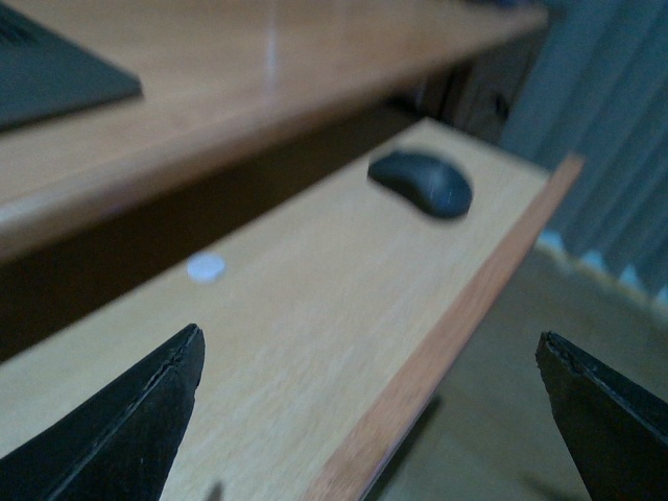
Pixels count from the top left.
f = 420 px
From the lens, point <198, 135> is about 23 centimetres away.
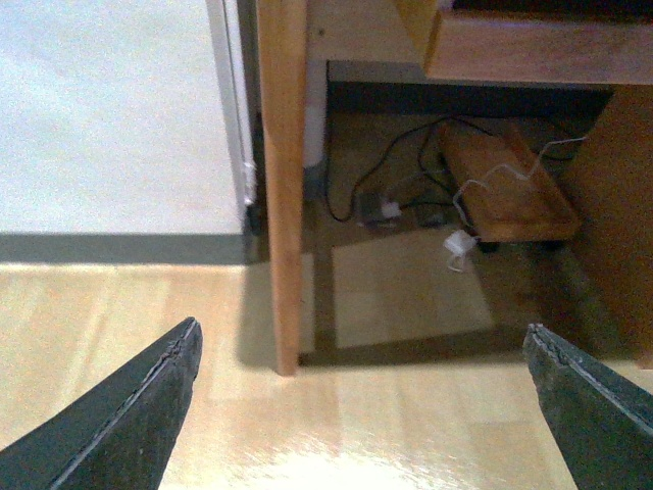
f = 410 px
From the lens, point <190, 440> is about 72 centimetres away.
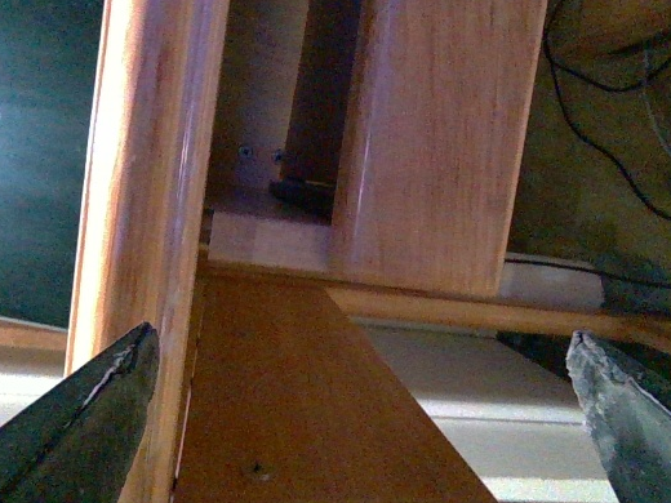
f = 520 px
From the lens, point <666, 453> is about 8 centimetres away.
